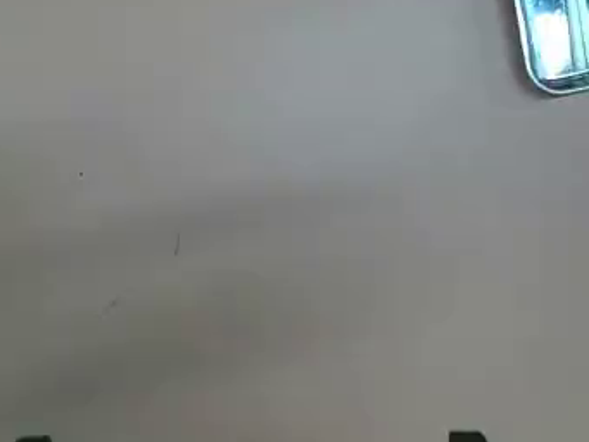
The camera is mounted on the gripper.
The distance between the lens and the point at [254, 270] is 56 centimetres.
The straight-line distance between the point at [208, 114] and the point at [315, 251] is 14 centimetres.
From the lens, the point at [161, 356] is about 57 centimetres away.
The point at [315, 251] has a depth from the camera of 56 centimetres.
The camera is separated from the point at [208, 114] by 54 centimetres.
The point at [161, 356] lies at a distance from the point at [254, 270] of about 11 centimetres.
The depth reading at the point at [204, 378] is 57 centimetres.
